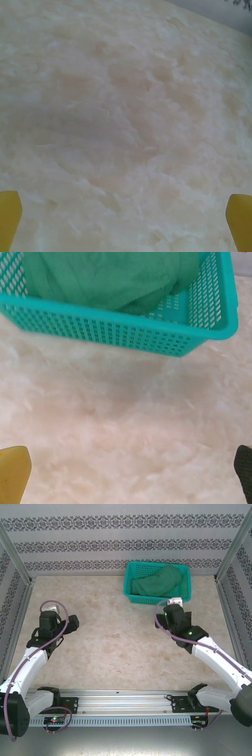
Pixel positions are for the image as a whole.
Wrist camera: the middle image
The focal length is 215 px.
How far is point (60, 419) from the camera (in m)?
0.29
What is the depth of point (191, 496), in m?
0.26
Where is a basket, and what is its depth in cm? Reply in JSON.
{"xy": [124, 333], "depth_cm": 29.8}
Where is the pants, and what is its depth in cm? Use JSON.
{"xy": [113, 273], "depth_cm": 28.7}
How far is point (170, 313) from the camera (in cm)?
40.0
